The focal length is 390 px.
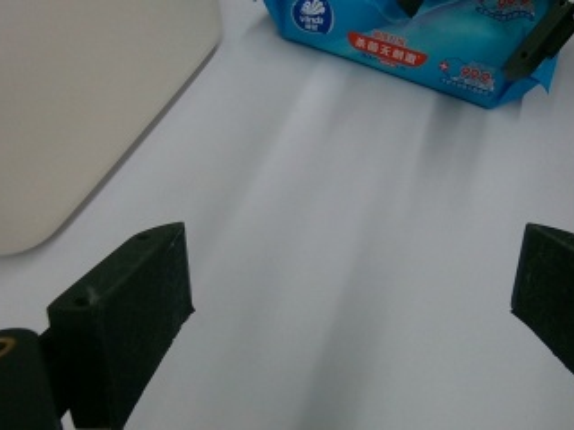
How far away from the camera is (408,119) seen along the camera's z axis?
0.287 m

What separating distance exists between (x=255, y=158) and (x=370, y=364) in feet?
0.508

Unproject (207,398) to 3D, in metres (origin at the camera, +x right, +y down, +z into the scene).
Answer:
(-0.041, 0.096, 0.207)

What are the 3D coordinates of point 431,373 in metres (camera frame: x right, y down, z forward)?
(0.079, 0.087, 0.206)

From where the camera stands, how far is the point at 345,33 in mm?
295

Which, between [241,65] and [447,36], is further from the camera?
[241,65]

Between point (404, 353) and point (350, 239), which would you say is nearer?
point (404, 353)

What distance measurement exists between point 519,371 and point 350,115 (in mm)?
201

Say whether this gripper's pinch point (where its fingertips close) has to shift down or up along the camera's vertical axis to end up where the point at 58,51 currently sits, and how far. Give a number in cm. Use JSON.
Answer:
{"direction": "up", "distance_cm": 8.8}

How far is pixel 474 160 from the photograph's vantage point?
26.8 cm

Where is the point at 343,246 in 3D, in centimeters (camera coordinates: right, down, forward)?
(3.6, 2.0, 24.3)

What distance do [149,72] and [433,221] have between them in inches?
8.30

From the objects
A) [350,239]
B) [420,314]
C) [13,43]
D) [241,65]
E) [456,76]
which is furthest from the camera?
[241,65]

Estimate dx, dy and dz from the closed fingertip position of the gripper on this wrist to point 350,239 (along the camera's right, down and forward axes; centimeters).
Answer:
(2.2, 0.8, 13.3)

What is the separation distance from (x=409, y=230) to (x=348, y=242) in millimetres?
41

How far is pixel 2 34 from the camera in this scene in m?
0.172

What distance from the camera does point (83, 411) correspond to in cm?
6.8

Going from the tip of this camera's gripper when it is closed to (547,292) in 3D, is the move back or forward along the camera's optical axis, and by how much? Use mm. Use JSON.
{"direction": "back", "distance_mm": 29}

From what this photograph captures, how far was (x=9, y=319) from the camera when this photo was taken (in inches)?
9.16

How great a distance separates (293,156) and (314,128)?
0.030 m

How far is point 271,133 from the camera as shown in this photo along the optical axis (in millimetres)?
287

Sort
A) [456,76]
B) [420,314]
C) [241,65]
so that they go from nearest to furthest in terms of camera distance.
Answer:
[420,314] → [456,76] → [241,65]

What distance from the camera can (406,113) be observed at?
29.0 cm

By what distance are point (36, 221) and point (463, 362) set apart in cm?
25.5

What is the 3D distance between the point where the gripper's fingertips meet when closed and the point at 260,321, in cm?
12.8

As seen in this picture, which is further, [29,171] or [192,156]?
[192,156]

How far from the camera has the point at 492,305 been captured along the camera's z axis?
22.1cm
